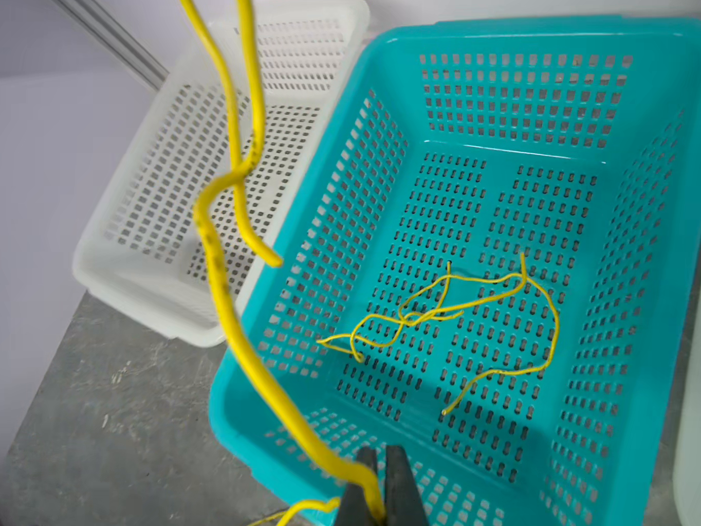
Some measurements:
**Question:** At what distance from the camera does pixel (327, 104) appear?
**Answer:** Somewhere near 12.4 inches.

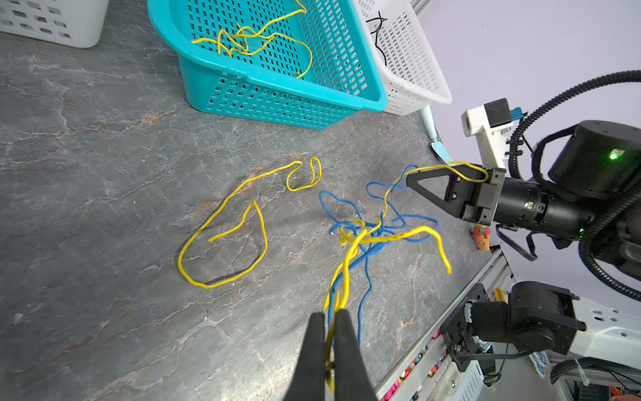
**Question:** At what distance from the camera does pixel (320, 169) appear?
**Answer:** Somewhere near 13.4 inches.

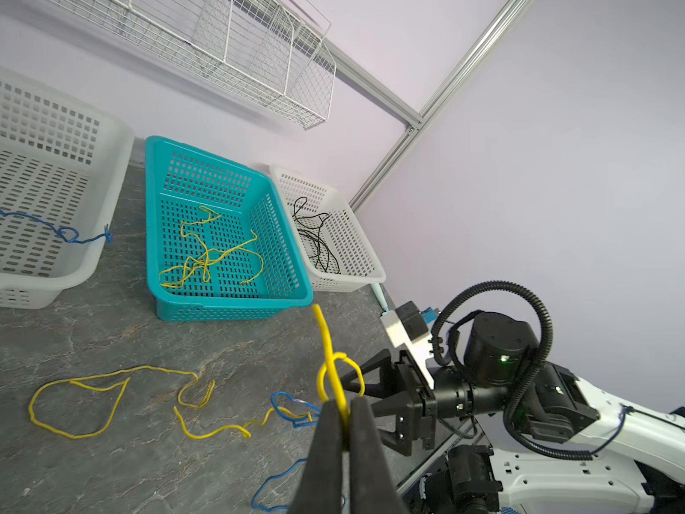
**Question:** At what distance from the camera does pixel (572, 212) appear?
**Answer:** Somewhere near 26.8 inches.

